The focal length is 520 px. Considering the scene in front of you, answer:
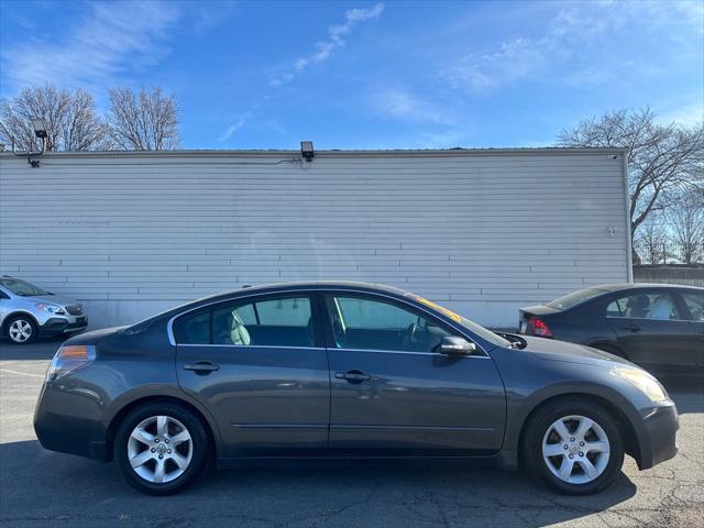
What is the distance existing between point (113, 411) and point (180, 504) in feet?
2.67

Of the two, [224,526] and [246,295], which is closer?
[224,526]

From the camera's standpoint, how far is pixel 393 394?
3627mm

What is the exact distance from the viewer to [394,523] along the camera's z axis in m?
3.28

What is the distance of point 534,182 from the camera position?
13.3m

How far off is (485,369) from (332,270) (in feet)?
32.6

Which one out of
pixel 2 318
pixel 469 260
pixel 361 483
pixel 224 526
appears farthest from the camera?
pixel 469 260

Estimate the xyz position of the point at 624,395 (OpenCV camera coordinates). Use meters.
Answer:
(1.93, 0.93, 3.65)

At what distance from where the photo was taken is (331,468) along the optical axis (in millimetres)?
4168

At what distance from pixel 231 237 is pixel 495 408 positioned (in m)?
10.9

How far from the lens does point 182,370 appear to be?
3.72m

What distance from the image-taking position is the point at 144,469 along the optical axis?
3.72 metres

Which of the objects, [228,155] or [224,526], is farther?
[228,155]

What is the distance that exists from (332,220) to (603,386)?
1033 centimetres

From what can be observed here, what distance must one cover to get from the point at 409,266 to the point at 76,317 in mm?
7972

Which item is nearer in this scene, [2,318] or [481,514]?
[481,514]

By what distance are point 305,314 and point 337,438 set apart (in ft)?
3.05

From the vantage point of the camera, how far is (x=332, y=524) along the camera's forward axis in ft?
10.7

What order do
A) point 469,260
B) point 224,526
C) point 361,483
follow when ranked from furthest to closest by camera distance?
point 469,260 → point 361,483 → point 224,526

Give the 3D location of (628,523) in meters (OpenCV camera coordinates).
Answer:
(1.74, 1.62, 3.23)

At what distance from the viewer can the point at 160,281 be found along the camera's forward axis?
13.6 meters

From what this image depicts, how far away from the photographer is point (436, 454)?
3660 millimetres

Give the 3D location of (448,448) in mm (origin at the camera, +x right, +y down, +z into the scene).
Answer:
(681, 1304, 3650)
